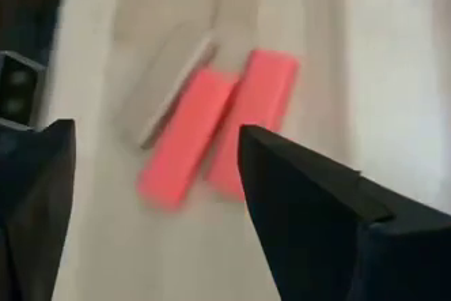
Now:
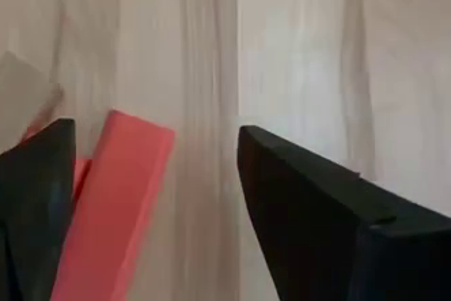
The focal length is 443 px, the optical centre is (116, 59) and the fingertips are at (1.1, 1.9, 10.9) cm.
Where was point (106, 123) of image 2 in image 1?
[249, 58]
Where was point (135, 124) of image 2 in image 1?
[269, 56]
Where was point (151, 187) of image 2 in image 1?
[282, 95]
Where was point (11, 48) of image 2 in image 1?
[182, 17]
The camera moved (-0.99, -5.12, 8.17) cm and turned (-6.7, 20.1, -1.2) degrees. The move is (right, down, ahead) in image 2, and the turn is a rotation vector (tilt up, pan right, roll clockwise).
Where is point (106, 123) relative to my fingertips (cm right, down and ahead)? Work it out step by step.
In image 1: (249, 58)
Lens distortion: small
With the camera's turn undone = (249, 58) rotated by (6.7, -20.1, 1.2) degrees = (90, 8)
Parallax in y = 8 - 123 = -115 px
Pixels from centre = 8 - 59 = -51 px
Depth = (focal length × move down - pixels from centre × move ahead) / parallax = (443 × (-5.12) - (-51) × 8.17) / (-115) = (-2268.16 - (-416.67)) / (-115) = -1851.49 / (-115) = 16.1 cm
Right of the camera = (x - centre x) × depth / focal length = (106 - 116) × 16.1 / 443 = -0.4 cm
Down from the camera = (y - centre y) × depth / focal length = (123 - 59) × 16.1 / 443 = 2.3 cm
From the fingertips = (right, down, depth) - fingertips = (-0.4, 2.3, 16.1) - (1.1, 1.9, 10.9) = (-1.5, 0.4, 5.2) cm
If I closed now, would that point be between the fingertips? no
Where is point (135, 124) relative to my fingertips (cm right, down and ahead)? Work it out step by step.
In image 1: (269, 56)
Lens distortion: small
With the camera's turn undone = (269, 56) rotated by (6.7, -20.1, 1.2) degrees = (109, 6)
Parallax in y = 6 - 124 = -118 px
Pixels from centre = 6 - 59 = -53 px
Depth = (focal length × move down - pixels from centre × move ahead) / parallax = (443 × (-5.12) - (-53) × 8.17) / (-118) = (-2268.16 - (-433.01)) / (-118) = -1835.15 / (-118) = 15.6 cm
Right of the camera = (x - centre x) × depth / focal length = (135 - 116) × 15.6 / 443 = 0.7 cm
Down from the camera = (y - centre y) × depth / focal length = (124 - 59) × 15.6 / 443 = 2.3 cm
From the fingertips = (right, down, depth) - fingertips = (0.7, 2.3, 15.6) - (1.1, 1.9, 10.9) = (-0.4, 0.4, 4.7) cm
If I closed now, would that point be between the fingertips? no
